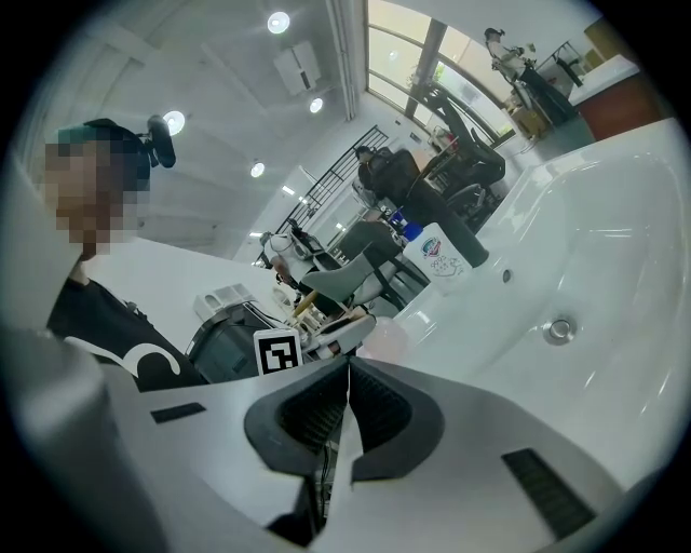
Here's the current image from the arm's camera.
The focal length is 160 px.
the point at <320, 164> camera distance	544.4 centimetres
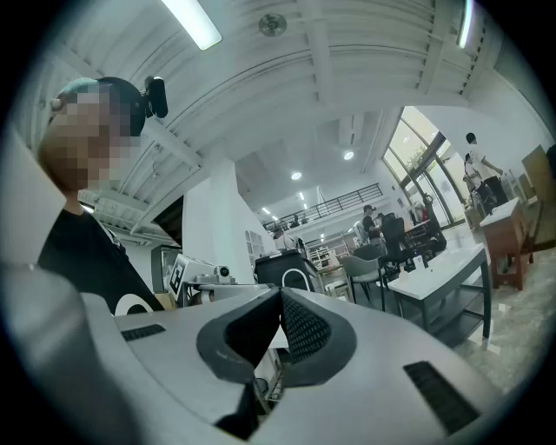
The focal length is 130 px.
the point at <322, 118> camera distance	135.9 centimetres
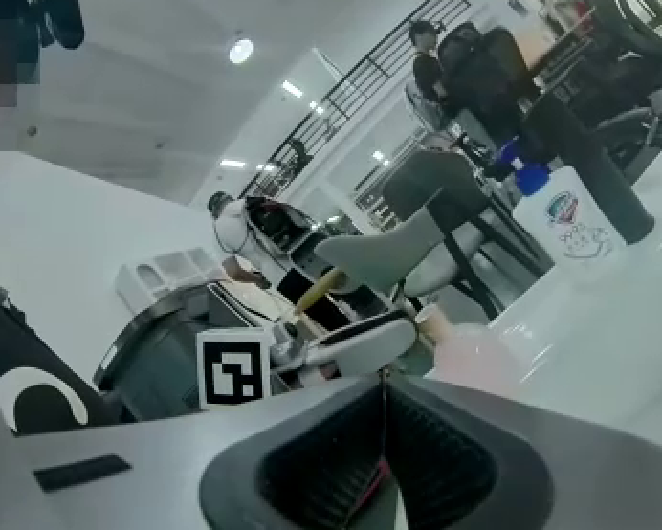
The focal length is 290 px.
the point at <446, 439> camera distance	7.4 centimetres
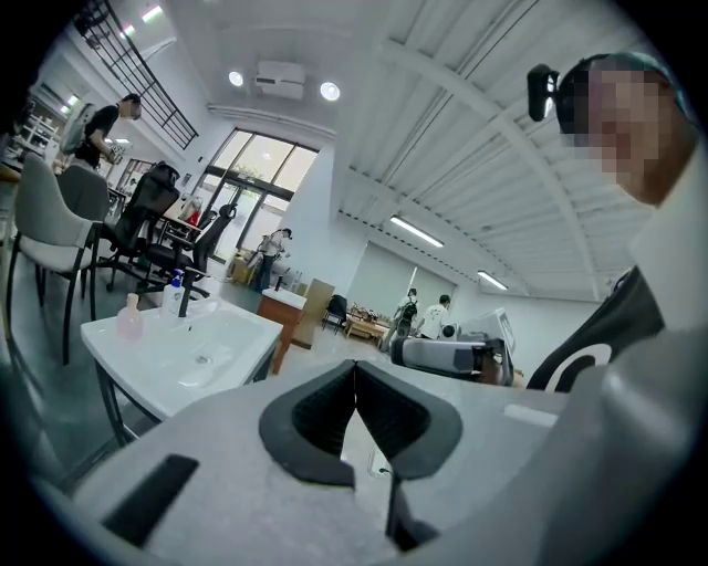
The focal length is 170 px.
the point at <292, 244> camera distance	421.1 centimetres
